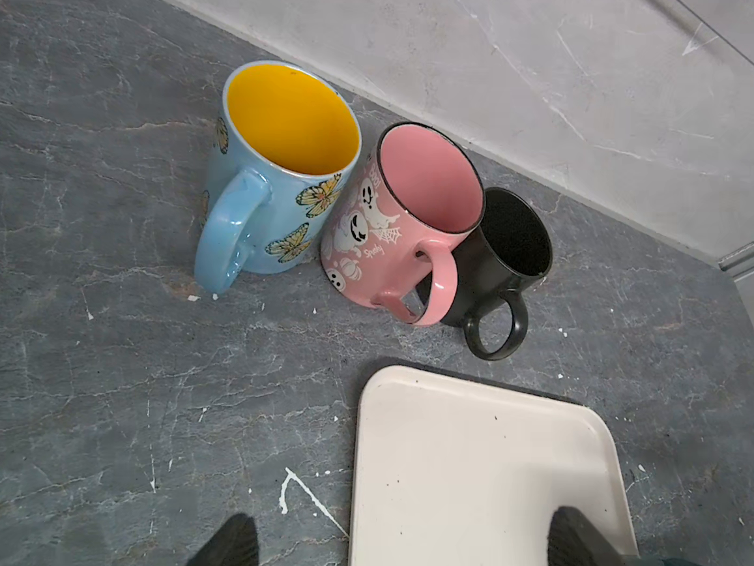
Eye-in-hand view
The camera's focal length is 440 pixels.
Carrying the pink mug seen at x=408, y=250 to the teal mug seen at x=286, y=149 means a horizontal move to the left in the frame.
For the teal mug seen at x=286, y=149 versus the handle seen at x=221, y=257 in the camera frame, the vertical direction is up.
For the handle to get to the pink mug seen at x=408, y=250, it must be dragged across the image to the right.
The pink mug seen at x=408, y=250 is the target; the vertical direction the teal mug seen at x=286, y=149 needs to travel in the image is down.
